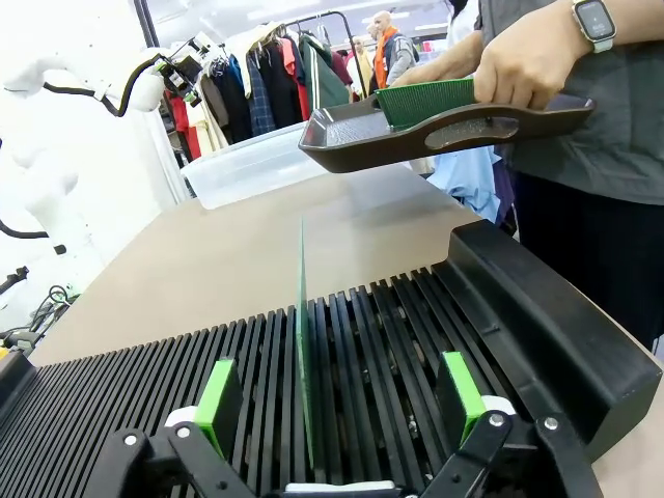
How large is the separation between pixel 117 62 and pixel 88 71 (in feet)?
0.281

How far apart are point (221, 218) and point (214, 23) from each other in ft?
16.029

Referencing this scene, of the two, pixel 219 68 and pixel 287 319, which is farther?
pixel 219 68

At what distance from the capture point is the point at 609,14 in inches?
8.97

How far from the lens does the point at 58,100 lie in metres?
1.550

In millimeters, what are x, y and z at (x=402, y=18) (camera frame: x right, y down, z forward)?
(1234, -4293, 5668)

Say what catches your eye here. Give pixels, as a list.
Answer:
- edge-on PCB (303,354)

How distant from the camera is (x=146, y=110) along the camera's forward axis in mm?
846

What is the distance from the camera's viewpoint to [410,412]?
16.4 cm

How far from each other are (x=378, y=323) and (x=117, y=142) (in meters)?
2.003

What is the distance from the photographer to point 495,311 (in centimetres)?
20.2

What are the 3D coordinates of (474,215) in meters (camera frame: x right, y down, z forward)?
(0.152, -0.046, 0.381)

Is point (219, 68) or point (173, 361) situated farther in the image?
point (219, 68)

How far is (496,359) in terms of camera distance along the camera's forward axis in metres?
0.178

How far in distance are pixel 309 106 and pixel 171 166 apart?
37.44 inches

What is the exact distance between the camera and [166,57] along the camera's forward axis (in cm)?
69.7

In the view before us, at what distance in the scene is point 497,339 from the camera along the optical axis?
0.190 meters

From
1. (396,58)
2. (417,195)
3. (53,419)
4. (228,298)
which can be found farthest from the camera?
(396,58)
